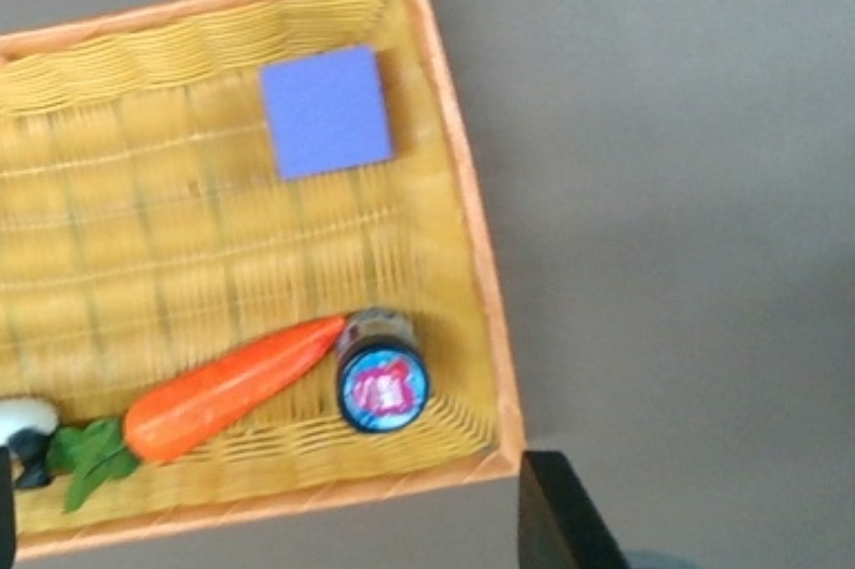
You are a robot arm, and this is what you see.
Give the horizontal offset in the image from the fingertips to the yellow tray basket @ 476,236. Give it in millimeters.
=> Estimate: 92 millimeters right.
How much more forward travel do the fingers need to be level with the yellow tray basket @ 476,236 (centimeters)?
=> About 28.9 centimeters, forward only.
